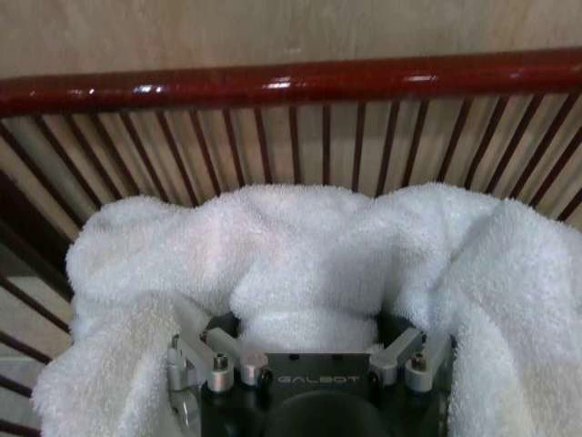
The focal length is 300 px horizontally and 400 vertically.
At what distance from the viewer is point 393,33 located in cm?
16.6

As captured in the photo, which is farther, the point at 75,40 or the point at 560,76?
the point at 75,40

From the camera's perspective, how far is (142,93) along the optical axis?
16.4 cm

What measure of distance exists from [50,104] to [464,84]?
234mm

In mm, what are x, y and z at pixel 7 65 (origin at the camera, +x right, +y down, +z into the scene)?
(-174, -72, 175)

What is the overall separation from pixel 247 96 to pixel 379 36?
80 mm

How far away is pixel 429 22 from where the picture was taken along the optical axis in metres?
0.16

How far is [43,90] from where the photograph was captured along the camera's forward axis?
6.68 inches

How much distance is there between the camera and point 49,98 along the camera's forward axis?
169mm

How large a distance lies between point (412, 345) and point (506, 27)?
5.59 inches

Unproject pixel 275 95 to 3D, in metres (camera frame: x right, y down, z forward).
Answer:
(-0.010, -0.055, 0.165)

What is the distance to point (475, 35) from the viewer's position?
16.4cm

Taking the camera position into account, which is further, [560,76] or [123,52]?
[123,52]

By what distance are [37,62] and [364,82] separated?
19.7cm

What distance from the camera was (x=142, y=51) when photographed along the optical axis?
17.5cm

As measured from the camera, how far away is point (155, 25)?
16.8 centimetres

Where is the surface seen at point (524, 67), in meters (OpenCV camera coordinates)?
(0.120, -0.061, 0.150)

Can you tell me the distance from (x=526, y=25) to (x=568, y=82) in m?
0.03

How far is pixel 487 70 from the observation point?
15.1 cm

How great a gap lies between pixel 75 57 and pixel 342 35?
0.537ft
